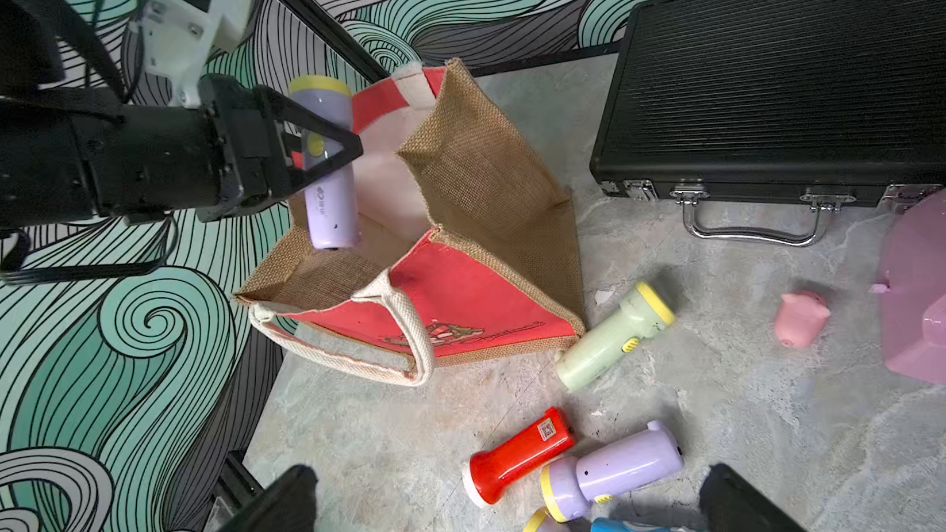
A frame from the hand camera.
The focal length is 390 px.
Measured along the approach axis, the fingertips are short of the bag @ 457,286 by 20 cm.
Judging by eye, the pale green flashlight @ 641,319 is 35 cm from the camera.
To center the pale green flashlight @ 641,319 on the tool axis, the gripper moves 13 cm to the right and 11 cm down.
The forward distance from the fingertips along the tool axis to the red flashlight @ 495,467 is 20 cm.
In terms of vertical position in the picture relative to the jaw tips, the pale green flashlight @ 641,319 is further up.
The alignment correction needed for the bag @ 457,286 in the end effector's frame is 4 cm to the left and 6 cm down.
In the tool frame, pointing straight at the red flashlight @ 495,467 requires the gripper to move down.
